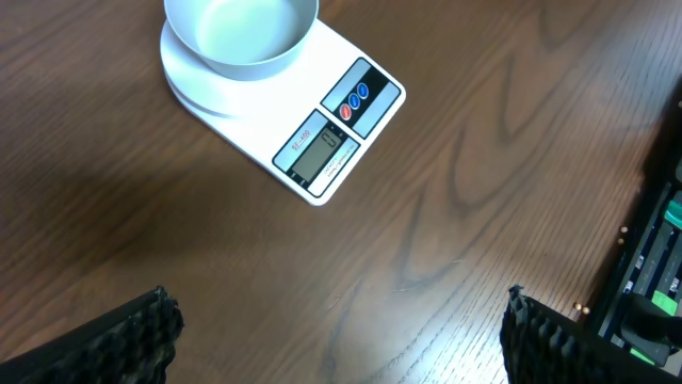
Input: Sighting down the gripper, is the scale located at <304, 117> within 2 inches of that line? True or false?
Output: True.
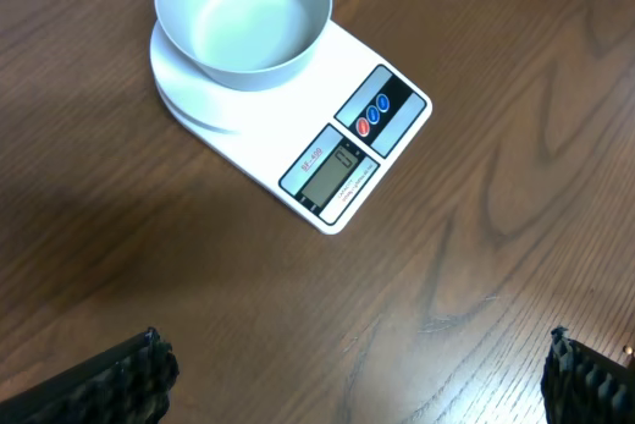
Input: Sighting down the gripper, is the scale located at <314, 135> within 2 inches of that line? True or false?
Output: True.
